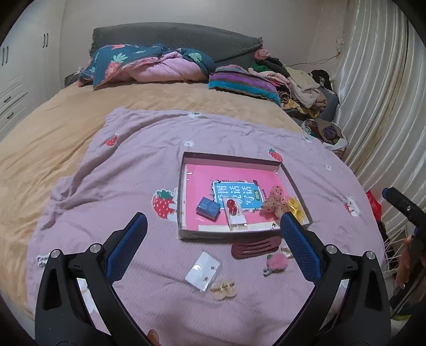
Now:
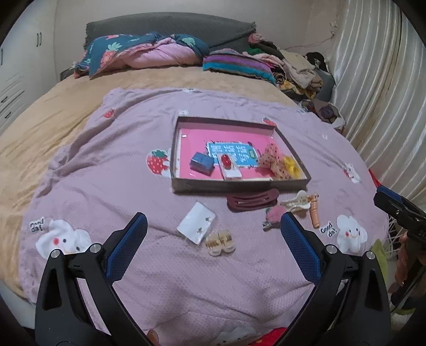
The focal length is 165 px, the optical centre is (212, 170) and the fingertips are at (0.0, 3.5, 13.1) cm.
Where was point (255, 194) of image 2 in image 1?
[258, 241]
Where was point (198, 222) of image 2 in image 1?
[204, 271]
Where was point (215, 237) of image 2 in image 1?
[220, 285]
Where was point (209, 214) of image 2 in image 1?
[214, 262]
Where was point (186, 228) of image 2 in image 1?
[193, 277]
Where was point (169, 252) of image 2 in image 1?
[177, 297]
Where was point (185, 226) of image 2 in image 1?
[193, 276]
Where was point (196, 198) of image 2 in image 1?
[202, 246]
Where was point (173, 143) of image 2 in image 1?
[179, 185]
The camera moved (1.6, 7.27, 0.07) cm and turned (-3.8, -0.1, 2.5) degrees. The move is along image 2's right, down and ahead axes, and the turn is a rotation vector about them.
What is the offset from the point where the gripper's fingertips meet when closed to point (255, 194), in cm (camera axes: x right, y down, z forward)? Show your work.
Same point in image 1: (258, 241)
Lens distortion: too large to triangulate
Depth ≈ 31.0 cm
Right of the camera ≈ 8.2 cm
Down from the camera ≈ 4.8 cm
Offset = (right, down, depth) - fingertips = (8.2, 4.8, 31.0) - (0.0, 3.5, 13.1) = (8.2, 1.3, 17.9) cm
Is that point where the fingertips would close? no
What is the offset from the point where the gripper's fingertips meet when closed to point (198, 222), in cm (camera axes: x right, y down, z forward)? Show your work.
Same point in image 1: (204, 271)
Lens distortion: too large to triangulate
Depth ≈ 24.8 cm
Right of the camera ≈ -2.3 cm
Down from the camera ≈ 8.1 cm
Offset = (right, down, depth) - fingertips = (-2.3, 8.1, 24.8) - (0.0, 3.5, 13.1) = (-2.3, 4.6, 11.7) cm
Is that point where the fingertips would close? no
